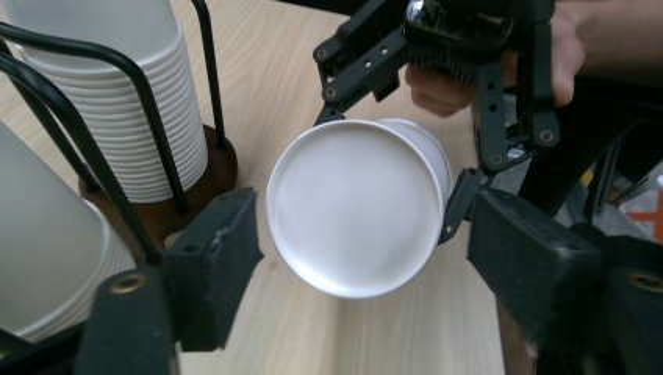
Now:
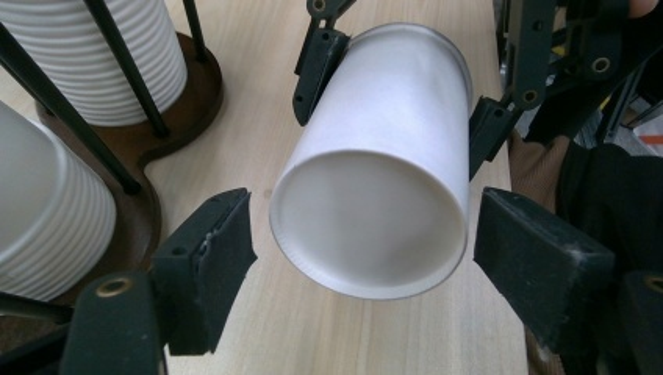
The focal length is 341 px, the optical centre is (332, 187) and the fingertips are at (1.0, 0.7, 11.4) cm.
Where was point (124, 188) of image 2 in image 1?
[147, 258]
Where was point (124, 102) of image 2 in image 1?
[156, 183]
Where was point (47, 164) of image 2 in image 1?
[96, 238]
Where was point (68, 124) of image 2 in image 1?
[114, 202]
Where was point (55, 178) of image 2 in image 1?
[100, 250]
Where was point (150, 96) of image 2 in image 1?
[179, 179]
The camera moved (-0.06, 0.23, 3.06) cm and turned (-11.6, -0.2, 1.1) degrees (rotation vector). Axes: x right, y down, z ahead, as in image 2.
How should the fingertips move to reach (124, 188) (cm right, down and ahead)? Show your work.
Same point in image 1: (147, 258)
Lens distortion: small
Without the rotation = (147, 258) rotated by (11.6, 0.2, -1.1) degrees = (153, 191)
Parallax in x = 153 - 124 = 29 px
Pixels from centre = 153 - 332 = -179 px
Depth = (focal length * move right - pixels from centre * move ahead) / parallax = (341 * (-0.06) - (-179) * 3.06) / 29 = (-20.46 - (-547.74)) / 29 = 527.28 / 29 = 18.2 cm
Right of the camera = (x - centre x) * depth / focal length = (124 - 332) * 18.2 / 341 = -11.1 cm
Down from the camera = (y - centre y) * depth / focal length = (188 - 187) * 18.2 / 341 = 0.1 cm
Offset = (right, down, depth) - fingertips = (-11.1, 0.1, 18.2) - (1.0, 0.7, 11.4) = (-12.1, -0.6, 6.8) cm
Between the fingers? no
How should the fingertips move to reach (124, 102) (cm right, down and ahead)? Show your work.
Same point in image 1: (156, 183)
Lens distortion: small
Without the rotation = (156, 183) rotated by (11.6, 0.2, -1.1) degrees = (153, 116)
Parallax in x = 153 - 124 = 29 px
Pixels from centre = 153 - 332 = -179 px
Depth = (focal length * move right - pixels from centre * move ahead) / parallax = (341 * (-0.06) - (-179) * 3.06) / 29 = (-20.46 - (-547.74)) / 29 = 527.28 / 29 = 18.2 cm
Right of the camera = (x - centre x) * depth / focal length = (124 - 332) * 18.2 / 341 = -11.1 cm
Down from the camera = (y - centre y) * depth / focal length = (102 - 187) * 18.2 / 341 = -4.5 cm
Offset = (right, down, depth) - fingertips = (-11.1, -4.5, 18.2) - (1.0, 0.7, 11.4) = (-12.1, -5.2, 6.8) cm
Between the fingers? no
